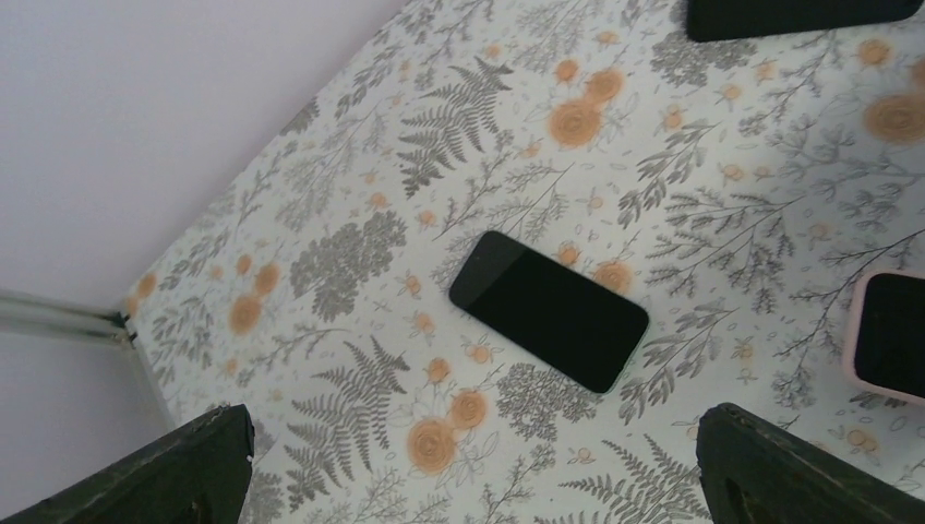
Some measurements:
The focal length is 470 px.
| the pink case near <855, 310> ahead of fingertips along the tool axis (m) | 0.181 |
| end effector tip to the black phone near <560, 316> distance (m) | 0.268 |
| the pink case offset from gripper (L/R) (m; use signs: + is right) | 0.239 |
